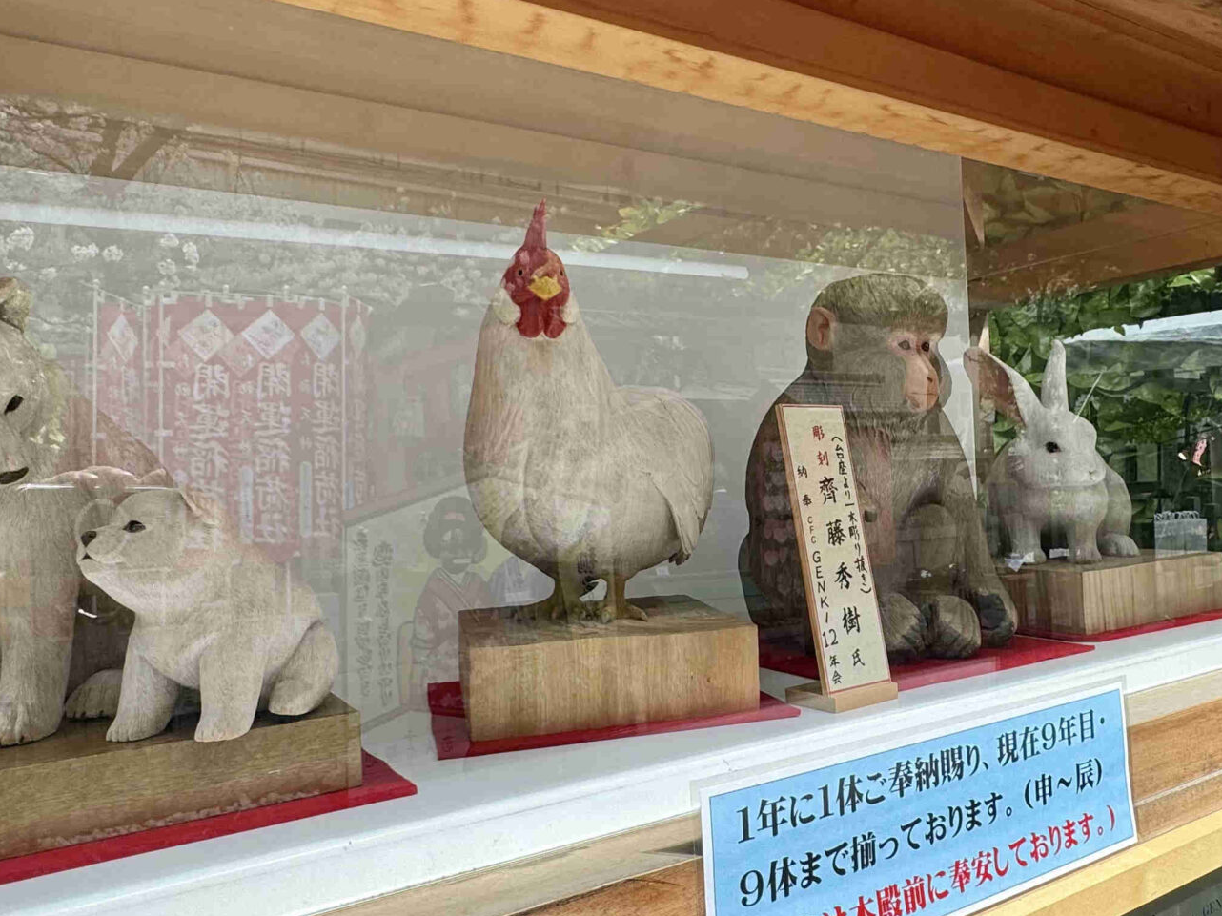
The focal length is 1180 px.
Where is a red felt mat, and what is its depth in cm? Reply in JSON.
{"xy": [10, 870], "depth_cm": 86.4}
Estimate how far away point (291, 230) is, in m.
1.186
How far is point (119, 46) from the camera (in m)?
1.091
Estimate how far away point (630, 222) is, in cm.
143.8
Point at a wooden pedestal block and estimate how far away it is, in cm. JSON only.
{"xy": [10, 794], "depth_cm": 88.3}
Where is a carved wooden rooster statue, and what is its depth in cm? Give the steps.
Position in the image: (574, 445)
Edge pixels: (505, 265), (638, 616)
Size in pixels = sqrt((638 - 505)^2 + (616 - 265)^2) = 375 px
Actual size ≈ 39.0 cm
Distance from the camera = focal length * actual size / size in pixels = 1180 * 39.0 / 375 = 122.7 cm
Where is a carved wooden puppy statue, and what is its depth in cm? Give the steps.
Position in the image: (203, 616)
Edge pixels: (112, 504), (286, 714)
Size in pixels = sqrt((286 - 112)^2 + (714 - 504)^2) = 273 px
Actual size ≈ 22.8 cm
Distance from the camera = focal length * actual size / size in pixels = 1180 * 22.8 / 273 = 98.5 cm
